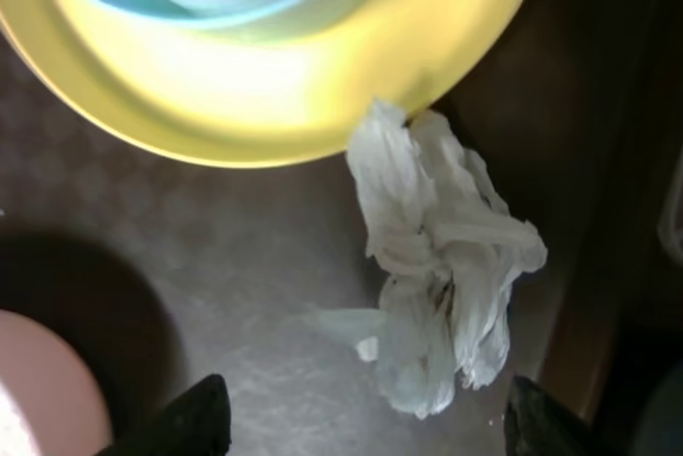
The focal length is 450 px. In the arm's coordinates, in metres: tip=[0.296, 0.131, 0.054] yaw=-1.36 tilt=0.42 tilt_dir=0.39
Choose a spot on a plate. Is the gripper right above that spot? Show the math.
Plate: at (218, 102)
Going straight down, the gripper lands at: (370, 375)
Offset right in the picture ≈ -0.055 m
Offset up in the picture ≈ 0.084 m
Picture right, in the arm's axes = (cos(yaw), sin(yaw)) = (cos(-1.36), sin(-1.36)) = (0.209, -0.978)
Picture up, in the arm's axes = (-sin(yaw), cos(yaw)) = (0.978, 0.209)
Move = offset right × picture right + offset up × picture up = -0.055 × (0.209, -0.978) + 0.084 × (0.978, 0.209) = (0.071, 0.071) m
Goal = tip + move = (0.296, 0.131) + (0.071, 0.071) = (0.367, 0.202) m
Distance to move = √(0.071² + 0.071²) = 0.100 m
Lined up (within 0.02 m)? 0.100 ≥ 0.02, so no
